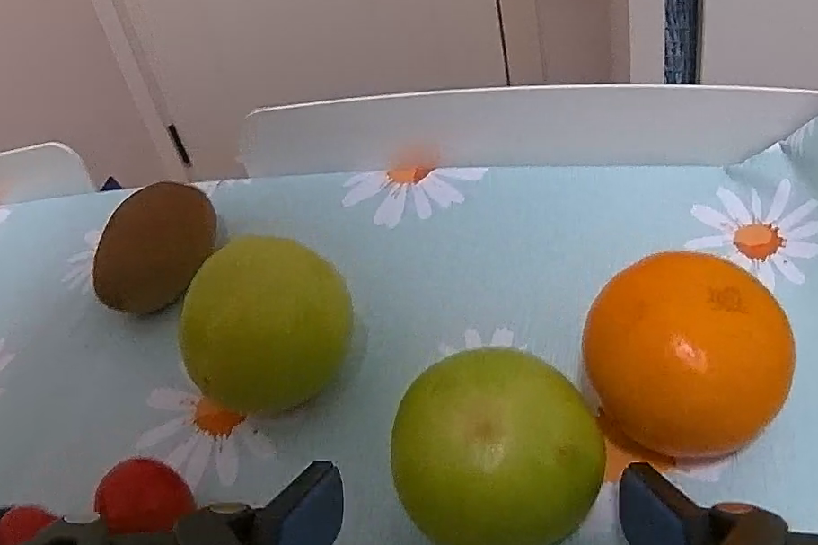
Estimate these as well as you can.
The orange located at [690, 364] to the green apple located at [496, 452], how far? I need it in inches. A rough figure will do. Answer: 2
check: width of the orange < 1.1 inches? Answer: no
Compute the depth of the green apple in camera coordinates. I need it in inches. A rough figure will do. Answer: 6
